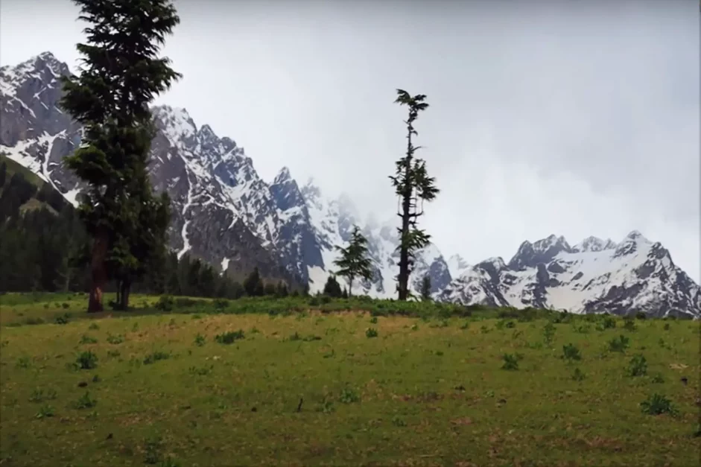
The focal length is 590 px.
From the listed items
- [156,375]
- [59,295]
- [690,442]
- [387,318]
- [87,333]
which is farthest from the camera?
[59,295]

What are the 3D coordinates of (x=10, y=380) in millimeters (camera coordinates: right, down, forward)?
(-8947, 3877, 15562)

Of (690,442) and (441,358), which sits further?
(441,358)

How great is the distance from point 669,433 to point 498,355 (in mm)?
6285

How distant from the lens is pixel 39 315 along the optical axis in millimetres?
27828

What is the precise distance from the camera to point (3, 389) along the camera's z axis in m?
14.9

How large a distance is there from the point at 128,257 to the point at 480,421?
2109cm

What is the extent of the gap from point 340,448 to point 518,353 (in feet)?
26.5

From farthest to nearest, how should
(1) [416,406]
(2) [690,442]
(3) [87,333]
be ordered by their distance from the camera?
(3) [87,333] > (1) [416,406] > (2) [690,442]

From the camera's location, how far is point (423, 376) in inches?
593

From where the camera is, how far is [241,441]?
1127 centimetres

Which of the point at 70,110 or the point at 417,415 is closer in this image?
the point at 417,415

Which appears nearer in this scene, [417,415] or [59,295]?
[417,415]

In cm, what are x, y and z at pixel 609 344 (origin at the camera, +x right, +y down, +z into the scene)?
(782, 335, 1786)

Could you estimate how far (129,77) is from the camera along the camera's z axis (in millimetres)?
29125

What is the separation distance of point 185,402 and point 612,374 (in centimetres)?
1045

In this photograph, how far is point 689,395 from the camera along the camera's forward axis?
1325cm

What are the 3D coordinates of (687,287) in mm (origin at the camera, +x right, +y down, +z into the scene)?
(14443, 2328, 25344)

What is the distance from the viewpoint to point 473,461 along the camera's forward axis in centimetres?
1016

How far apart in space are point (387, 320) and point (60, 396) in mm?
13571

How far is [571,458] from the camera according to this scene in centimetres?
1017

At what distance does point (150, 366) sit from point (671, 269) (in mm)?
16469

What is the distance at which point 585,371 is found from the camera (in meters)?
15.1
